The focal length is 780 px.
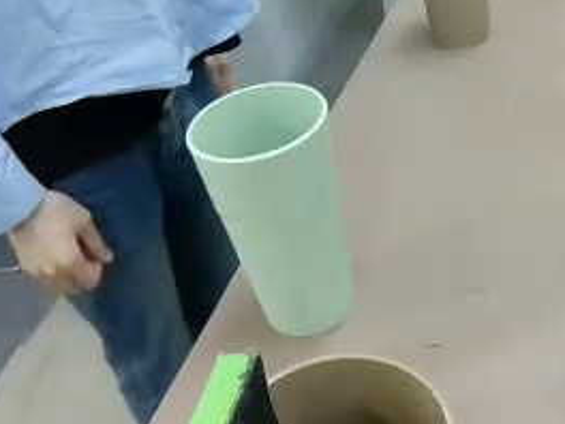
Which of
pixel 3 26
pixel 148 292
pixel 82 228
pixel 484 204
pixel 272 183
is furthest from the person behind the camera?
pixel 148 292

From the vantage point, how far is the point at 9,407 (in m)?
1.77

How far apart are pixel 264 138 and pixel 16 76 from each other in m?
0.34

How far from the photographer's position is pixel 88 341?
1900 mm

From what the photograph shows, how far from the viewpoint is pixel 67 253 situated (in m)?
0.79

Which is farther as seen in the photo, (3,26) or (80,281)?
(80,281)

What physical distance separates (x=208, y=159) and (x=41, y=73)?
0.37 meters

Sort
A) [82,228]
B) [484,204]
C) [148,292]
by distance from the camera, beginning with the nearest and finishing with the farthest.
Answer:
1. [484,204]
2. [82,228]
3. [148,292]

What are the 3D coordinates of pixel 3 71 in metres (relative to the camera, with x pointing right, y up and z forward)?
(-0.276, 0.130, 0.720)

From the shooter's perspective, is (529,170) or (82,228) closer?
(529,170)

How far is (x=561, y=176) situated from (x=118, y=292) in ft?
1.81

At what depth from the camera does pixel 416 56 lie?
81.5 centimetres

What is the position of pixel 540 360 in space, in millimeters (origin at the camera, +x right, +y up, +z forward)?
(159, -96, 464)

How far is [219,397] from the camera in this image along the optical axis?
121 mm

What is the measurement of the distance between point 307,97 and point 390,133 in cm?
25.1

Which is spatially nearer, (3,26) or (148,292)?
(3,26)

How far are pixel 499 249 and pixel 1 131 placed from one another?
1.640 feet

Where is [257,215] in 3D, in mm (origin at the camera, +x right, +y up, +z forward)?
(-15, -2, 457)

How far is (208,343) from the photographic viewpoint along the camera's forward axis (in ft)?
1.78

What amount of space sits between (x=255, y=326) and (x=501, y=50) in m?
0.43

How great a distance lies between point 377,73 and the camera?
805 millimetres

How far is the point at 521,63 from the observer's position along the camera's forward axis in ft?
2.48

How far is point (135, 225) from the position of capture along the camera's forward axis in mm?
896
